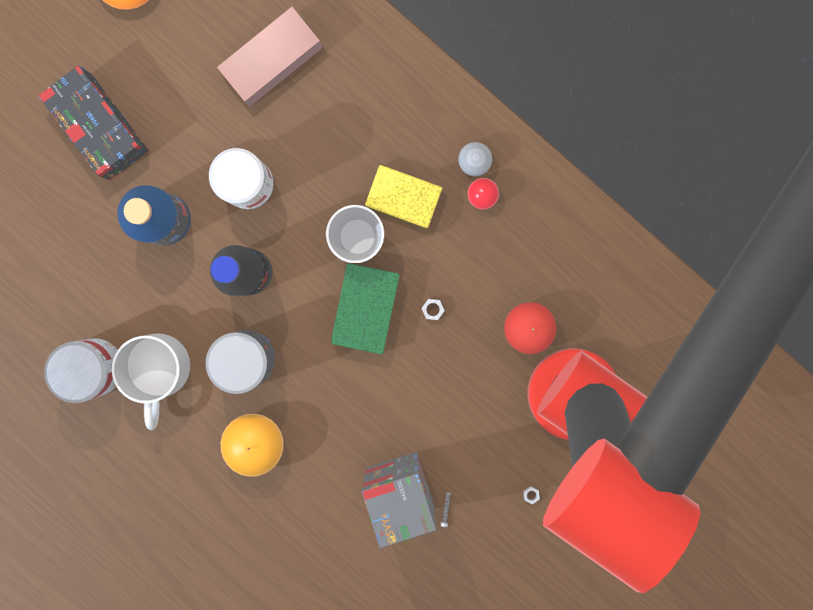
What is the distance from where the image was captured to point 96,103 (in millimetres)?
1601

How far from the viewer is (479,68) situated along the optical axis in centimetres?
242.2

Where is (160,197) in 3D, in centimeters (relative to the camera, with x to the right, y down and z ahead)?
(-29.1, -12.7, 154.1)

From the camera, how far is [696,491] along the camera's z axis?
5.505ft

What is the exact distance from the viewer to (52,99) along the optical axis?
63.03 inches

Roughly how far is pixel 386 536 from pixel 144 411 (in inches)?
13.77

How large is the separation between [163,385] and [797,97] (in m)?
1.374

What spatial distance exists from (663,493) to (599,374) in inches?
16.36

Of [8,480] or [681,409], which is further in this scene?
[8,480]

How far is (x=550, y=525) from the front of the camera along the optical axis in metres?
1.052

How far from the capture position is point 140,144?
1620mm

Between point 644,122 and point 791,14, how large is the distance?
1.116ft

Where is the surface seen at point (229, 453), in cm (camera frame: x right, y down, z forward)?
(-21.9, 18.3, 161.1)

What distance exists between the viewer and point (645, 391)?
1.676 meters

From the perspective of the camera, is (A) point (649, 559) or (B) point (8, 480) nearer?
(A) point (649, 559)

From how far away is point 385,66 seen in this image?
1.671 meters
